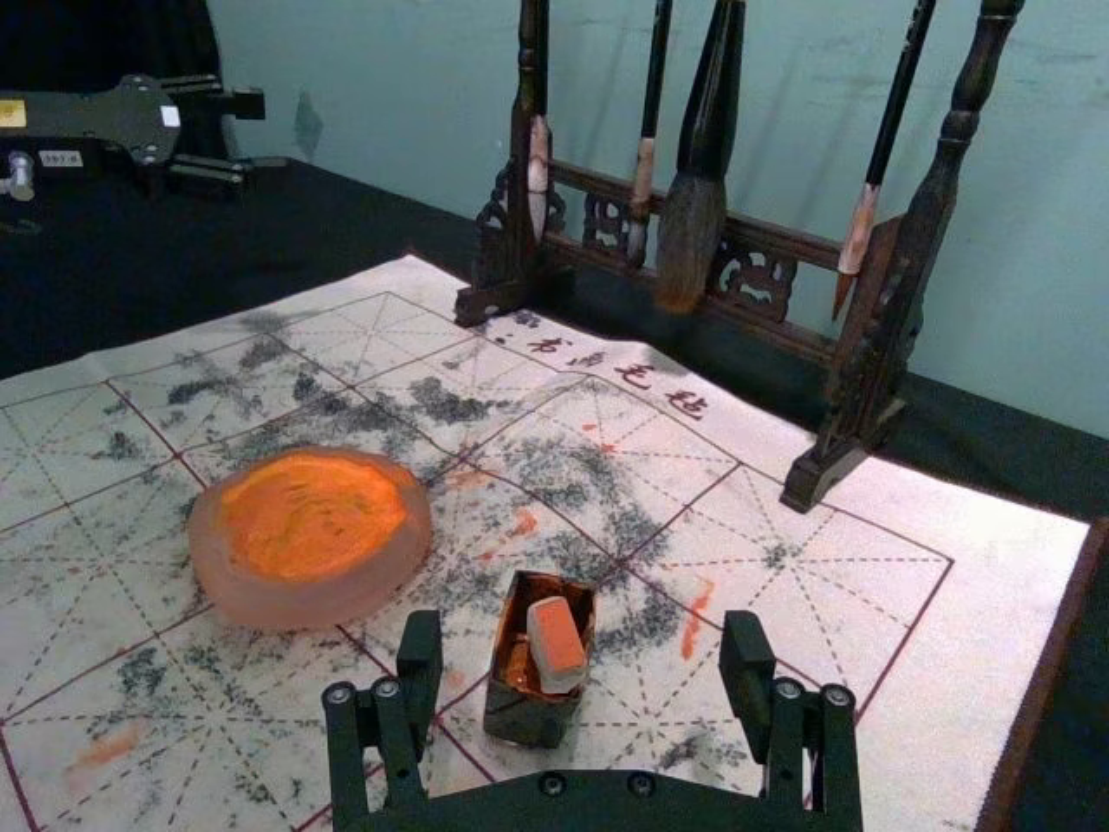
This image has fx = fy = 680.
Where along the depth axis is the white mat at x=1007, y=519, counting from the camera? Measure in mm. I'd estimate 301mm.
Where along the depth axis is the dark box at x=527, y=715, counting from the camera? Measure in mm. I'd estimate 196mm.
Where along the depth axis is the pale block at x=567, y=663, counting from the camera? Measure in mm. I'd estimate 172mm.
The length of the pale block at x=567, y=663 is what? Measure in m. My estimate is 0.025m.
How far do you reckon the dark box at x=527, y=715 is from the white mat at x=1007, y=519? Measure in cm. Around 23.8cm, point to point.
